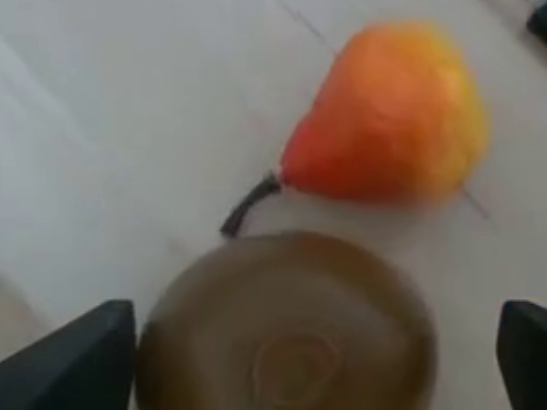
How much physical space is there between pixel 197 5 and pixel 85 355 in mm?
78

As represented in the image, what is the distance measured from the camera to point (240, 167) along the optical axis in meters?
0.126

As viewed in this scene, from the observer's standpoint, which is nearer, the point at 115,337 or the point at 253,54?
the point at 115,337

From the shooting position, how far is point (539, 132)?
0.129 m

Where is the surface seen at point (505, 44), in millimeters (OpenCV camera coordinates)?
(46, -32, 133)

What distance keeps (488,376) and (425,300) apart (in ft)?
0.058

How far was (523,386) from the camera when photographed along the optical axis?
0.098 metres

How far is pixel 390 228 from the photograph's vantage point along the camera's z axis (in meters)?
0.124

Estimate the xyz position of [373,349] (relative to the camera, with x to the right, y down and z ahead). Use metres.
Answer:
(0.015, 0.022, 0.102)

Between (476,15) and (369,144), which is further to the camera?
(476,15)

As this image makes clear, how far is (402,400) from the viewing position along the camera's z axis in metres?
0.104

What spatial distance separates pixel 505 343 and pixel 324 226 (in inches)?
1.48

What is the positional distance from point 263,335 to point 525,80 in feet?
0.244

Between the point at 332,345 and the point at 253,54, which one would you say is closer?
the point at 332,345

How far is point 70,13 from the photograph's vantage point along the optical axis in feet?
0.434

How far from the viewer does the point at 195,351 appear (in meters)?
0.100

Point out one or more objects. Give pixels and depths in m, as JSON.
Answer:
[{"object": "brown fruit", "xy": [289, 365], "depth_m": 0.098}]

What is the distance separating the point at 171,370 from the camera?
0.331 feet
